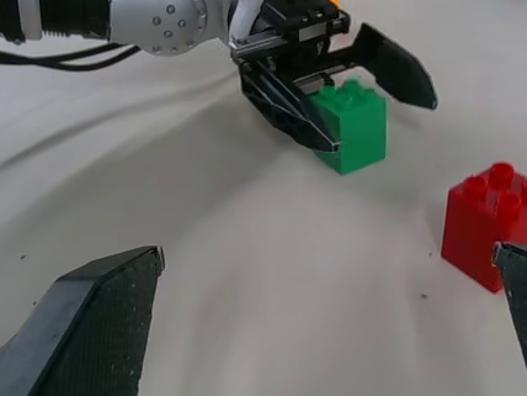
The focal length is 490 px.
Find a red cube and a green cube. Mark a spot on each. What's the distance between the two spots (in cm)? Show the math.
Red cube: at (496, 205), depth: about 18.9 cm
Green cube: at (352, 109), depth: about 26.1 cm
Difference across the image: about 7.4 cm
Depth difference = 26.1 - 18.9 = 7.2 cm
Distance = sqrt(difference across the image^2 + depth difference^2) = sqrt(7.4^2 + 7.2^2) = 10.3 cm
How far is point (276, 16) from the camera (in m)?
0.274
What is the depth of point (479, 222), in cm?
19.6
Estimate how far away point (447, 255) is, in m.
0.221
